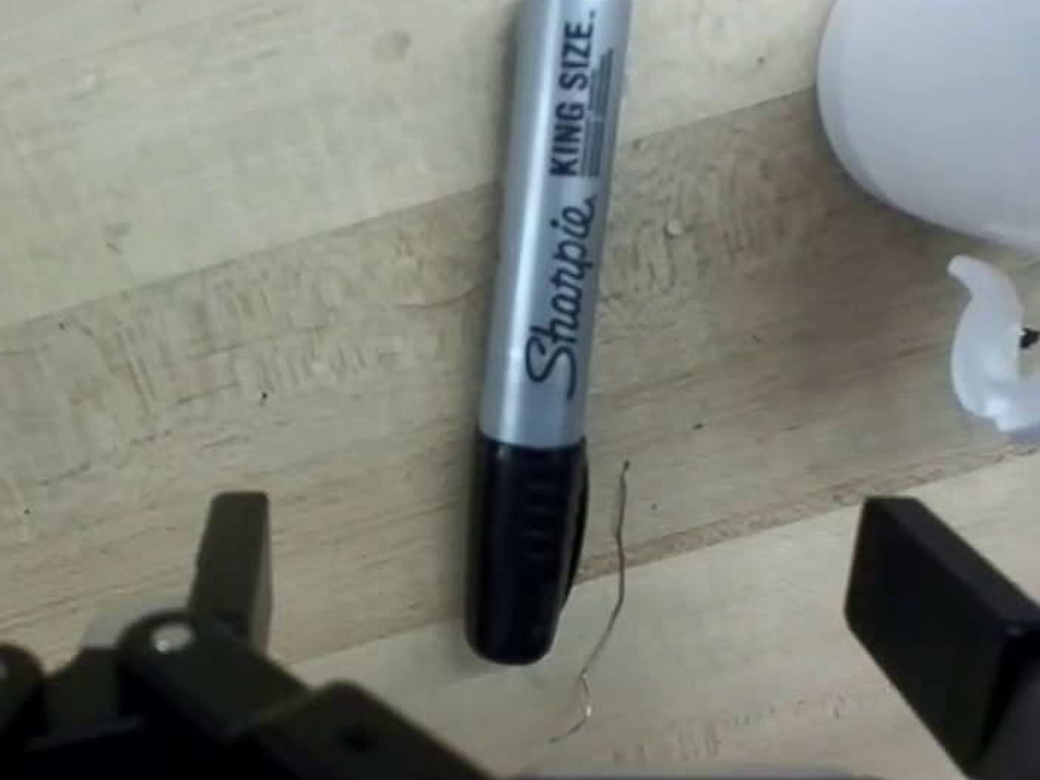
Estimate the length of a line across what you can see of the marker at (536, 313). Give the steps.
Real span ≈ 2.0 cm
Endpoints: (492, 310), (593, 319)
Span in the image = √((593 - 492)² + (319 - 310)²) = 101 px
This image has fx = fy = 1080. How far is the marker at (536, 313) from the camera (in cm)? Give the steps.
Distance = focal length × real span / span in the image = 1080 × 2.0 / 101 = 21.4 cm
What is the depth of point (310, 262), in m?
0.23
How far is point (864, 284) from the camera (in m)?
0.23
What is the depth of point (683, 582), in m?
0.25
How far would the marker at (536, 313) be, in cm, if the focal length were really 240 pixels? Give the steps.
Distance = focal length × real span / span in the image = 240 × 2.0 / 101 = 4.8 cm
